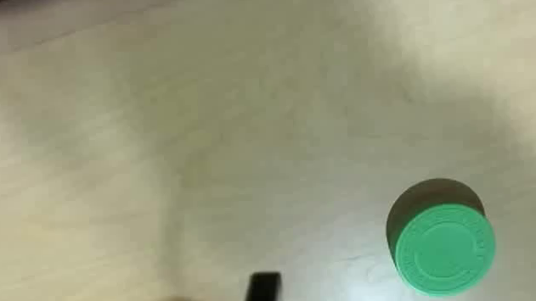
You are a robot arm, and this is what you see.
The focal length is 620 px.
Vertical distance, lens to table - 38.9 centimeters
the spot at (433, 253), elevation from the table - 2.0 centimeters
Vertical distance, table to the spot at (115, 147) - 0.0 centimeters
